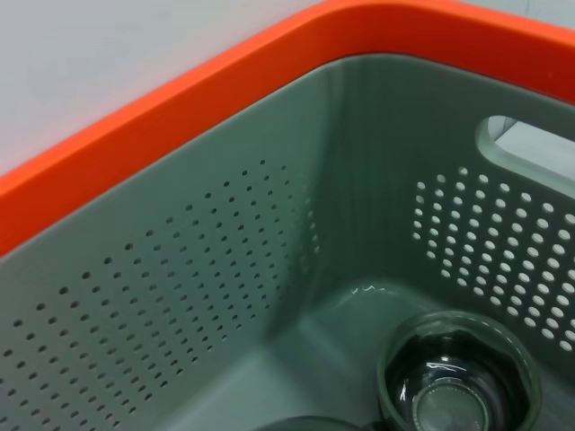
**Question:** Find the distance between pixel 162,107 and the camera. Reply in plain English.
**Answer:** About 20.5 centimeters from the camera.

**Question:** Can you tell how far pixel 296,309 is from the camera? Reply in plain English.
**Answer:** Roughly 34.1 centimeters.

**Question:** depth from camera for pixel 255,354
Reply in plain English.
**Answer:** 33.8 centimeters.

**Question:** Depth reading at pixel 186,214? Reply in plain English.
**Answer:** The depth is 24.1 centimeters.

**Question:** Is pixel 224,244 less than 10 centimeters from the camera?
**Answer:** No.

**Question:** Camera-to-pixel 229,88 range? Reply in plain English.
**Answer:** Its depth is about 21.9 centimeters.

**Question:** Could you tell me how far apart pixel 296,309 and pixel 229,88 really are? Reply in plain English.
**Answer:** Just about 16.7 centimeters.

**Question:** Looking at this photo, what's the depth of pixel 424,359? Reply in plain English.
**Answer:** 30.3 centimeters or so.

